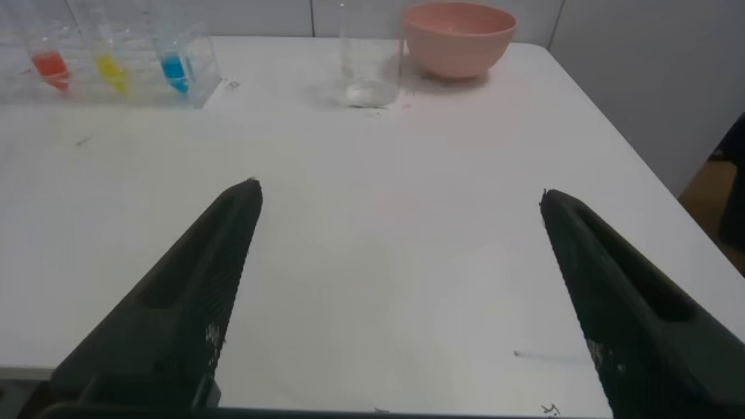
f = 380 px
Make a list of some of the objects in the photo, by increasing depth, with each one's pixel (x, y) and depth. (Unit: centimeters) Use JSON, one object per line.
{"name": "clear glass beaker", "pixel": [370, 38], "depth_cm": 40.6}
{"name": "test tube", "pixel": [176, 66], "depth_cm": 42.9}
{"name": "clear test tube rack", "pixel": [134, 48], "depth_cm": 44.3}
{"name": "pink bowl", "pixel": [449, 40], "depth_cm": 44.3}

